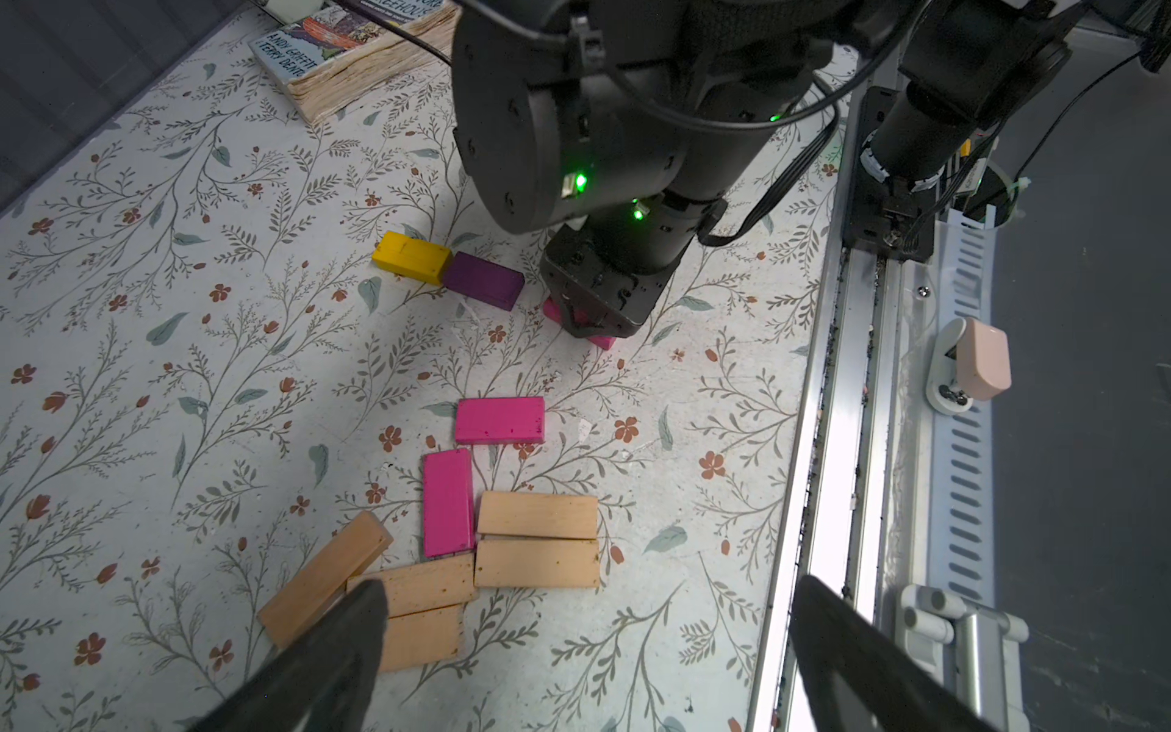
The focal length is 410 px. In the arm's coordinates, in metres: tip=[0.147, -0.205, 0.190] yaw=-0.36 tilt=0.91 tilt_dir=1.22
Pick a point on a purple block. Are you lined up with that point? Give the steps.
Purple block: pixel (473, 278)
Going straight down, the gripper lands at: (591, 582)
Gap right in the picture: about -0.092 m
Gap up in the picture: about 0.204 m
Picture right, in the arm's axes = (cos(yaw), sin(yaw)) = (cos(-0.36), sin(-0.36)) = (0.936, -0.352)
Picture up, in the arm's axes = (-sin(yaw), cos(yaw)) = (0.352, 0.936)
Move = gap right * picture right + gap up * picture up = -0.092 * (0.936, -0.352) + 0.204 * (0.352, 0.936) = (-0.014, 0.223) m
Goal = tip + move = (0.147, -0.205) + (-0.014, 0.223) = (0.133, 0.018) m
Length of the move = sqrt((-0.014)^2 + 0.223^2) = 0.223 m
Lined up (within 0.02 m)? 0.223 >= 0.02, so no
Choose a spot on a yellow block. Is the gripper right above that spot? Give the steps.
Yellow block: pixel (412, 257)
Going straight down, the gripper lands at: (591, 582)
Gap right in the picture: about -0.143 m
Gap up in the picture: about 0.223 m
Picture right, in the arm's axes = (cos(yaw), sin(yaw)) = (cos(-0.36), sin(-0.36)) = (0.936, -0.352)
Picture up, in the arm's axes = (-sin(yaw), cos(yaw)) = (0.352, 0.936)
Move = gap right * picture right + gap up * picture up = -0.143 * (0.936, -0.352) + 0.223 * (0.352, 0.936) = (-0.055, 0.259) m
Goal = tip + move = (0.147, -0.205) + (-0.055, 0.259) = (0.092, 0.054) m
Length of the move = sqrt((-0.055)^2 + 0.259^2) = 0.265 m
Lined up (within 0.02 m)? 0.265 >= 0.02, so no
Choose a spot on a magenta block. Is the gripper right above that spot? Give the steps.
Magenta block: pixel (490, 420)
Going straight down, the gripper lands at: (591, 582)
Gap right in the picture: about -0.068 m
Gap up in the picture: about 0.094 m
Picture right, in the arm's axes = (cos(yaw), sin(yaw)) = (cos(-0.36), sin(-0.36)) = (0.936, -0.352)
Picture up, in the arm's axes = (-sin(yaw), cos(yaw)) = (0.352, 0.936)
Move = gap right * picture right + gap up * picture up = -0.068 * (0.936, -0.352) + 0.094 * (0.352, 0.936) = (-0.031, 0.112) m
Goal = tip + move = (0.147, -0.205) + (-0.031, 0.112) = (0.116, -0.093) m
Length of the move = sqrt((-0.031)^2 + 0.112^2) = 0.116 m
Lined up (within 0.02 m)? 0.116 >= 0.02, so no
